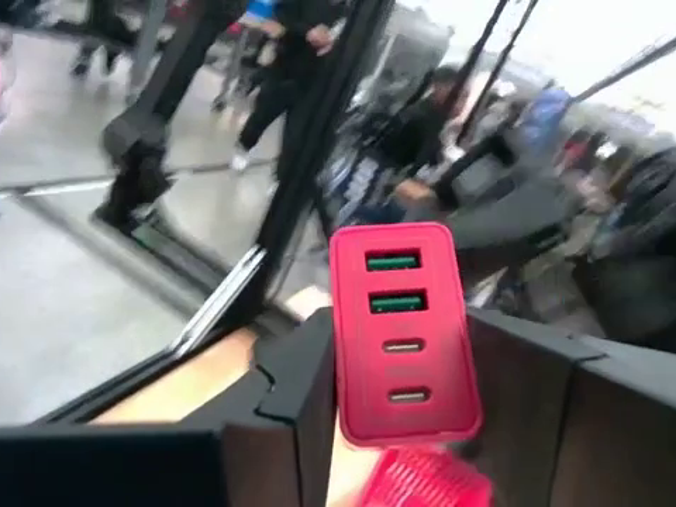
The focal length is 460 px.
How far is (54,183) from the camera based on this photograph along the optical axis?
2.291m

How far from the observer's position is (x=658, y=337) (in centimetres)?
14.5

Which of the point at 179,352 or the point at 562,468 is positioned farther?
the point at 179,352

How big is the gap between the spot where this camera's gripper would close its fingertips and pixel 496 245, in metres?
0.055

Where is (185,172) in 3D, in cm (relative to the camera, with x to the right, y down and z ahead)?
(-99.4, -52.9, 303.4)

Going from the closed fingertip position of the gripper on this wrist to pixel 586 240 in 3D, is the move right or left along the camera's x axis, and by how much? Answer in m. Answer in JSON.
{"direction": "right", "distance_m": 0.078}

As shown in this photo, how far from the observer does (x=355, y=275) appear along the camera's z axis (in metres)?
0.096

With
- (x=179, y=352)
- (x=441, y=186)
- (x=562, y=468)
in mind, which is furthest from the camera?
(x=179, y=352)

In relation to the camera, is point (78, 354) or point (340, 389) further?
point (78, 354)

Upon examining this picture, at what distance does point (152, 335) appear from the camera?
1.679 metres

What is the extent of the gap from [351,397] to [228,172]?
11.216 feet

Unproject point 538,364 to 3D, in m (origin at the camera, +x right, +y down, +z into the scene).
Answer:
(0.031, 0.017, 0.068)

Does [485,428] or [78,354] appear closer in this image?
[485,428]

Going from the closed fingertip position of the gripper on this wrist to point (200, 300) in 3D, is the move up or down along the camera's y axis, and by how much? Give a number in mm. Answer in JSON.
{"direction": "down", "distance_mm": 45}

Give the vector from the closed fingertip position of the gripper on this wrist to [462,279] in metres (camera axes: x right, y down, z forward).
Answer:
(0.026, -0.009, 0.045)

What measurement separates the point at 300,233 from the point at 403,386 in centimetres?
49.1

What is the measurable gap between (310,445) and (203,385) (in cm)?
47.5

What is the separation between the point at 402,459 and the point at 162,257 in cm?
42.0

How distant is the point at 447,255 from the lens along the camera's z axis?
9.8 cm

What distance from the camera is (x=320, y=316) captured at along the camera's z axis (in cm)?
9.9

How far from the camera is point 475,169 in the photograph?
0.652 ft

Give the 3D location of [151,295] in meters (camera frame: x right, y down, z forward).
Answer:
(-0.749, 0.167, 1.877)

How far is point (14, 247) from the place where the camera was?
1793 millimetres

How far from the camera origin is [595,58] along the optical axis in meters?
2.304

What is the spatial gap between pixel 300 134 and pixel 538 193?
388 mm

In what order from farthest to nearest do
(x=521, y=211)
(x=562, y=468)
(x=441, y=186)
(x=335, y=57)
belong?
(x=335, y=57) > (x=441, y=186) > (x=521, y=211) > (x=562, y=468)

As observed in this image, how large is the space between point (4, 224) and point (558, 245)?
222.8 centimetres
